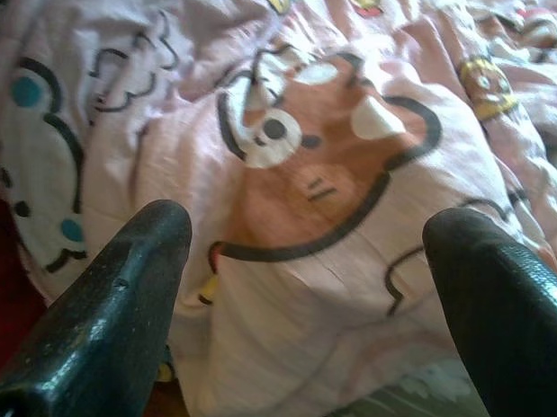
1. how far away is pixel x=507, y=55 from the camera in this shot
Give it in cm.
44.5 cm
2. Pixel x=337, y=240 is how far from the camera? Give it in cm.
23.9 cm
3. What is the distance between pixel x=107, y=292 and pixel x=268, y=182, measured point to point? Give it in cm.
20.8 cm
